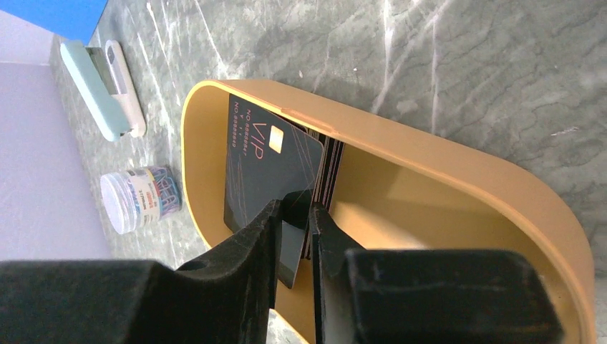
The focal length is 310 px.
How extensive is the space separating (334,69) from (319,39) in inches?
0.67

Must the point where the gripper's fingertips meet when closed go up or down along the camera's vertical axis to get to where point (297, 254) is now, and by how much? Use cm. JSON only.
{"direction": "down", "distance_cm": 2.2}

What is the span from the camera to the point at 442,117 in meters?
0.120

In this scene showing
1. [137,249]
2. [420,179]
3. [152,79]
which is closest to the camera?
[420,179]

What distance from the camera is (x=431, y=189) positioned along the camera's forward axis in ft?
0.414

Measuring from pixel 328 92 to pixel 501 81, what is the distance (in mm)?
76

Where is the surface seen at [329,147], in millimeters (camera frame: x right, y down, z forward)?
(9, -10, 131)

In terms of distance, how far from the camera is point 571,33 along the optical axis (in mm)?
89

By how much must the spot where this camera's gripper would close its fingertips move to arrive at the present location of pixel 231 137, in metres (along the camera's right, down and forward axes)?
(-0.035, -0.036, 0.015)

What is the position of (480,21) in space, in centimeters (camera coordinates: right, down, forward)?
(5.8, -5.0, 10.4)

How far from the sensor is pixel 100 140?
0.482 metres

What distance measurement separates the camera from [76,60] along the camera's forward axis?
0.983 ft

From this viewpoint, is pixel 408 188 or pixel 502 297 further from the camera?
pixel 408 188

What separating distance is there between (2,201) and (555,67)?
79.5 centimetres

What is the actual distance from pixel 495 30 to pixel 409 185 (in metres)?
0.064

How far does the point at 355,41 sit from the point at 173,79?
0.620 feet

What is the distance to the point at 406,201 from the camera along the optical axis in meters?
0.135

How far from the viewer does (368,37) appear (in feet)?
0.438

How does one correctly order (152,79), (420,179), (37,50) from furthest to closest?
(37,50)
(152,79)
(420,179)

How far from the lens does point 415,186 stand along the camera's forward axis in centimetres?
13.0

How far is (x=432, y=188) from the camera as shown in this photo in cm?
12.5

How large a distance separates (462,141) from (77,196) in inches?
29.57

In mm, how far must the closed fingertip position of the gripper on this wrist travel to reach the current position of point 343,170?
30

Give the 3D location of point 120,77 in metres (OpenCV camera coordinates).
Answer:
(-0.198, -0.098, 0.323)

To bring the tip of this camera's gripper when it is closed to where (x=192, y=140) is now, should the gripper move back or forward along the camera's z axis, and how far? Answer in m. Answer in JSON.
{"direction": "forward", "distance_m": 0.033}

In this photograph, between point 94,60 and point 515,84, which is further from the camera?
point 94,60

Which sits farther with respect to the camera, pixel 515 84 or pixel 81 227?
pixel 81 227
